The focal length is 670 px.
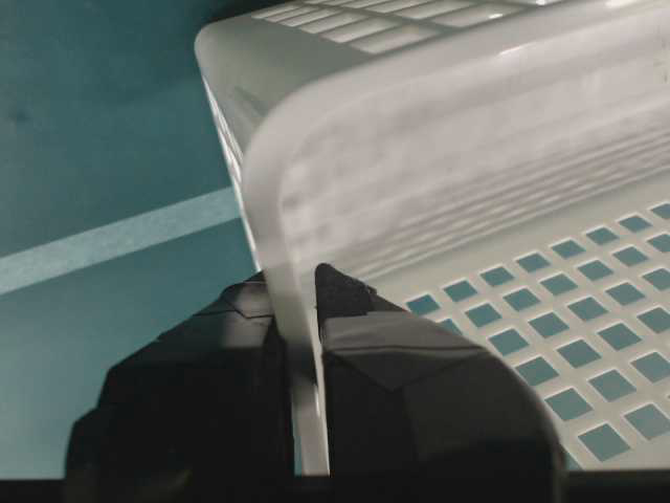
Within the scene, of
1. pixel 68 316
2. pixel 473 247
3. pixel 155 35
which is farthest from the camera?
pixel 473 247

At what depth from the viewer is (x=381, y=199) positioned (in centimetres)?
23.8

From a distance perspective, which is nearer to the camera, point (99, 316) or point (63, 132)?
point (63, 132)

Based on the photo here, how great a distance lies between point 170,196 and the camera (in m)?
0.22

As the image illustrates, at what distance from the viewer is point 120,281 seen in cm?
22.6

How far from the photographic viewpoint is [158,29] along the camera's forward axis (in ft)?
0.64

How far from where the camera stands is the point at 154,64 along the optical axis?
0.652 ft

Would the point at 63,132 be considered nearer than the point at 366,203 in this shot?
Yes

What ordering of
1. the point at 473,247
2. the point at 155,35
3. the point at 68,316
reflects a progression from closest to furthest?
1. the point at 155,35
2. the point at 68,316
3. the point at 473,247

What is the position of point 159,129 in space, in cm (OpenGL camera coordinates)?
(-5.1, 3.7, -20.8)

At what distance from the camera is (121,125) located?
203mm

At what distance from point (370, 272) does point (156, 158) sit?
9.1 cm

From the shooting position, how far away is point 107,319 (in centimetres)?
23.1

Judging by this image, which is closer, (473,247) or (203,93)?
(203,93)

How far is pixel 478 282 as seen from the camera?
0.25 meters

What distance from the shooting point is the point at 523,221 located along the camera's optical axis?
269 mm

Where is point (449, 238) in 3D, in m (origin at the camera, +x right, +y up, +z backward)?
(0.049, 0.003, -0.259)

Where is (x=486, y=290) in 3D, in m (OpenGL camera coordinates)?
(0.060, -0.016, -0.246)

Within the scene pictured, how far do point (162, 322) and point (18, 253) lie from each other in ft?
0.18

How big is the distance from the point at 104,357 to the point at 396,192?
0.12m

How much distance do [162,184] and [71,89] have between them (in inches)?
1.59
